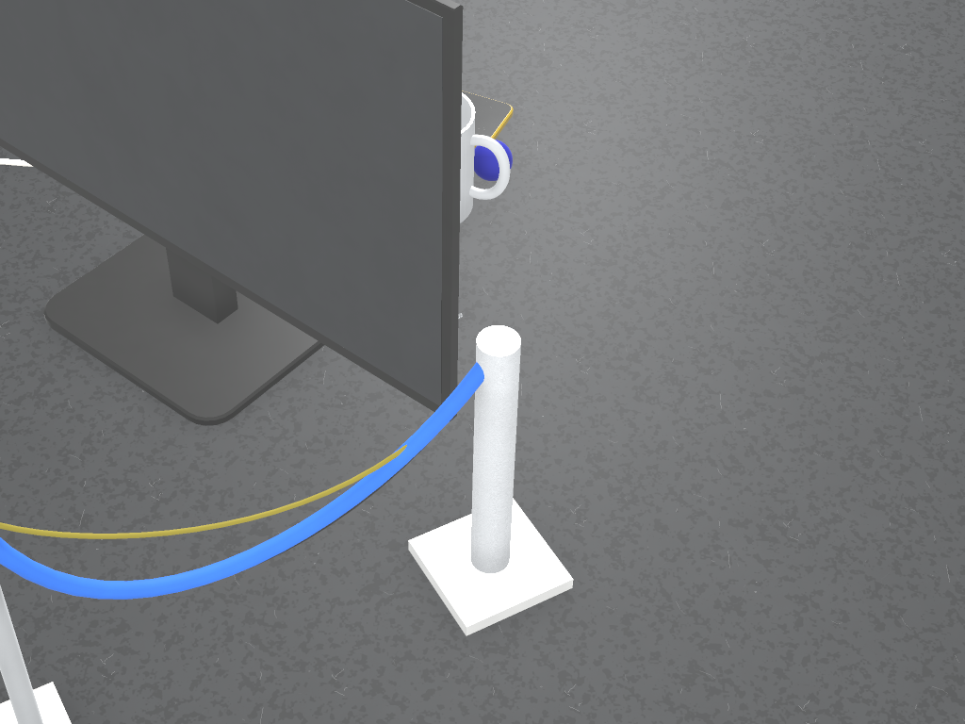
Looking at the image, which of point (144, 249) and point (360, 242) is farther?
point (144, 249)

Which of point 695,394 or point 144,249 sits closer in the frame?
point 695,394

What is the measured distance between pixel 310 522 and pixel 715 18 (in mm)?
918

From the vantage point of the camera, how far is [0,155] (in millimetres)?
1586

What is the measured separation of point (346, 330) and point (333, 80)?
23.4cm

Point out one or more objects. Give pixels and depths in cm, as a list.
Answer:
- monitor (251, 185): 123.5 cm

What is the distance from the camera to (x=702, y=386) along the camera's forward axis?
1.386 m

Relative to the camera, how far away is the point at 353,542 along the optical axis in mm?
1260

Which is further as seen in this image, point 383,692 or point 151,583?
point 383,692

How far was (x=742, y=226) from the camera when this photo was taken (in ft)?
5.032

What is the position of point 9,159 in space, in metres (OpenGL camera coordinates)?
(-0.455, 0.195, -1.572)

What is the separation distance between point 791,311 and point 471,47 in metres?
0.492

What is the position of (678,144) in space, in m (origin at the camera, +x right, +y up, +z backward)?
(0.195, 0.216, -1.620)

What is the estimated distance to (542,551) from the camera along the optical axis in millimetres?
1238

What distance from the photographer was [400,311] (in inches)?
47.26

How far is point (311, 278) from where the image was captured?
1254 mm

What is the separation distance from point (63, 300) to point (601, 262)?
0.482 m

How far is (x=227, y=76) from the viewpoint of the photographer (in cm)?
117.5
